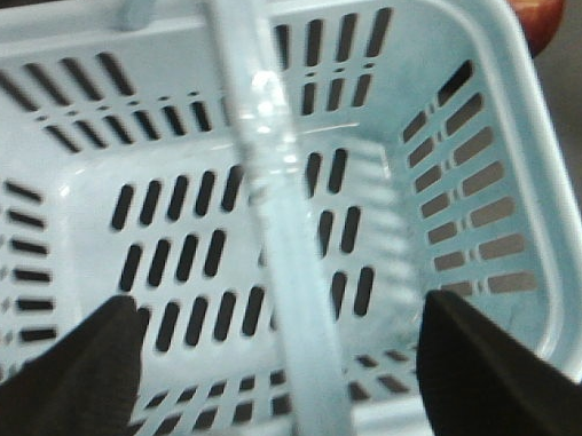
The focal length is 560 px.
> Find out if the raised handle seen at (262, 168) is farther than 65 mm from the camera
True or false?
true
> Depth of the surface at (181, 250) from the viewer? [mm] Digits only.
365
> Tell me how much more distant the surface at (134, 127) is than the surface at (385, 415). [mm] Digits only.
90
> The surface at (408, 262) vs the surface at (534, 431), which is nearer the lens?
surface at (534, 431)
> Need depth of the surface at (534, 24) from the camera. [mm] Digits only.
332
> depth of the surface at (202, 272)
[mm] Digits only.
363
